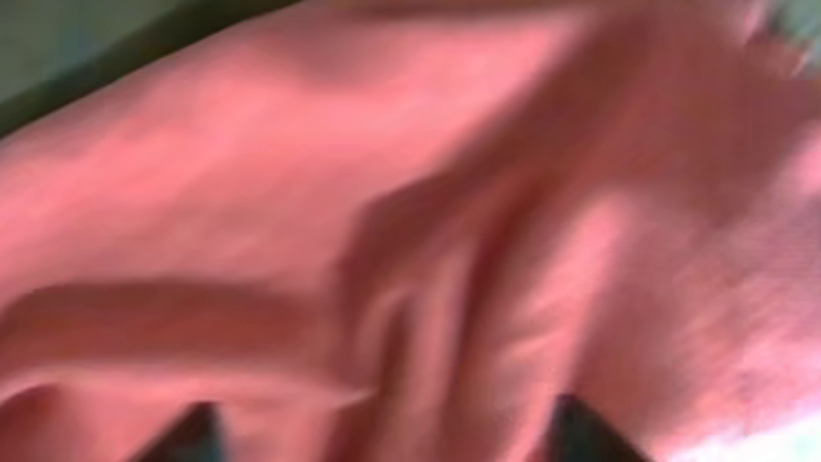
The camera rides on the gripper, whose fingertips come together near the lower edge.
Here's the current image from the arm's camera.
Please estimate how far the cloth at (x=444, y=205) lies ahead of the gripper tips along its pointing axis. No need to be exact.

~6 centimeters

Is the cloth at (x=444, y=205) left or right of the robot hand?

right

